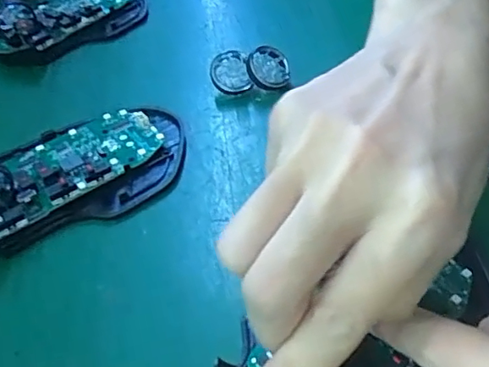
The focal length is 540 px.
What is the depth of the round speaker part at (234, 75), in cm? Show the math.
Opposite edges: (232, 49), (232, 96)
Actual size ≈ 2.7 cm
Size in pixels = 96 - 49 = 47 px
Depth = focal length * actual size / size in pixels = 540 * 2.7 / 47 = 31.0 cm
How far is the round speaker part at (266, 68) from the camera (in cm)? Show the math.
Opposite edges: (268, 45), (268, 91)
Actual size ≈ 2.6 cm
Size in pixels = 91 - 45 = 46 px
Depth = focal length * actual size / size in pixels = 540 * 2.6 / 46 = 30.5 cm
